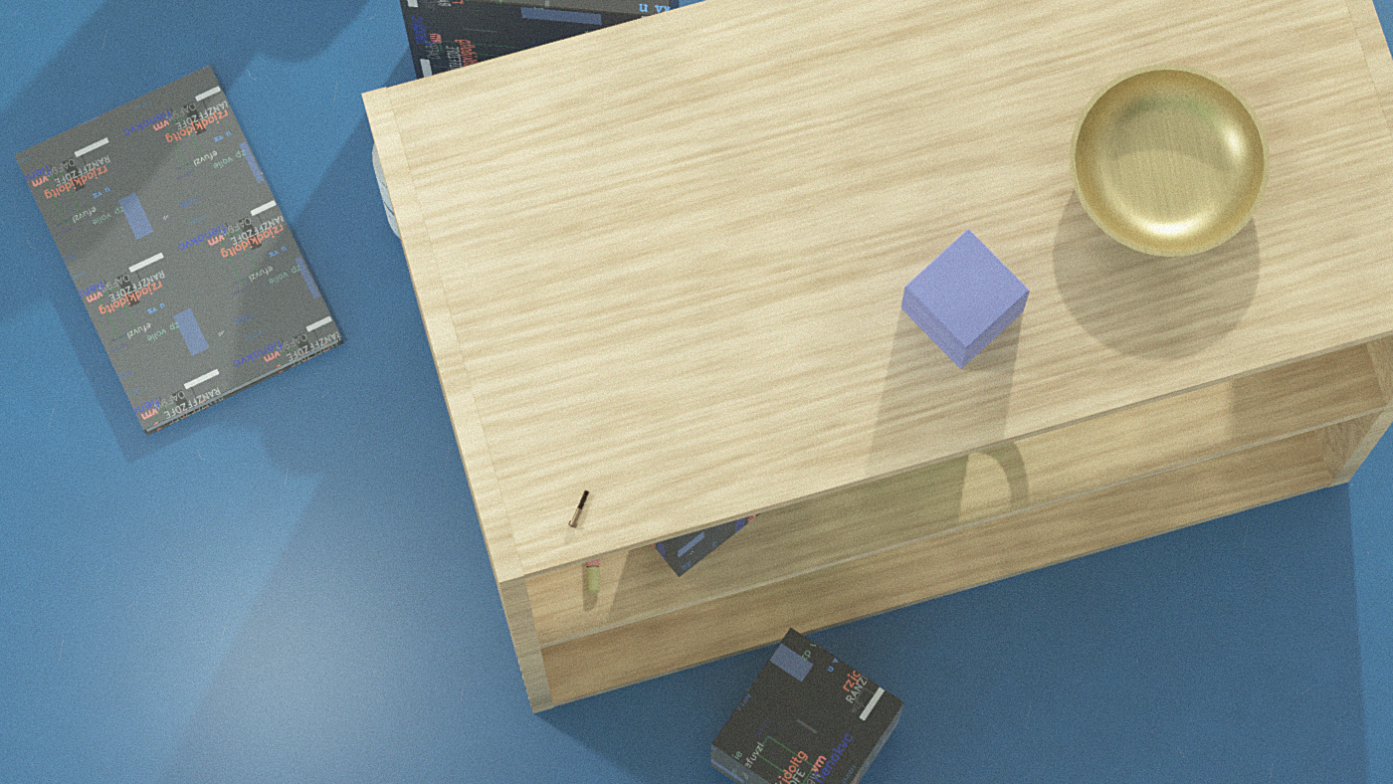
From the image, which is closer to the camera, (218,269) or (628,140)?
(628,140)

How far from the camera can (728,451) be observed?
2.118 meters

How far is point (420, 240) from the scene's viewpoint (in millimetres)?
2143

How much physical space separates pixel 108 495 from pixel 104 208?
181mm

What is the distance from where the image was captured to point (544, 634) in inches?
90.92

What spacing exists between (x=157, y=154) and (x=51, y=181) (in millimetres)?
68

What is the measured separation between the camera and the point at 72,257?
8.445ft

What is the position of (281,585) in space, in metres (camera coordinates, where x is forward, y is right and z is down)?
(2.543, -0.256, 0.119)

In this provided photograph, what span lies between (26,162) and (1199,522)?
2.510 feet

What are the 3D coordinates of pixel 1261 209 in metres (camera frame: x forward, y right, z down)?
(2.147, 0.294, -0.095)

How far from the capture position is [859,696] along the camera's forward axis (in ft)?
7.986

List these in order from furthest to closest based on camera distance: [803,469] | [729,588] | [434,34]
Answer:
1. [434,34]
2. [729,588]
3. [803,469]

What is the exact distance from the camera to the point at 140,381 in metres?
2.556

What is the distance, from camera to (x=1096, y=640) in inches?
99.79

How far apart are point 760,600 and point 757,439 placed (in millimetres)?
421

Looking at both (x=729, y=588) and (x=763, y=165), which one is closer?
(x=763, y=165)

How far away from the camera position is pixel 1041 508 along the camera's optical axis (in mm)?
2540

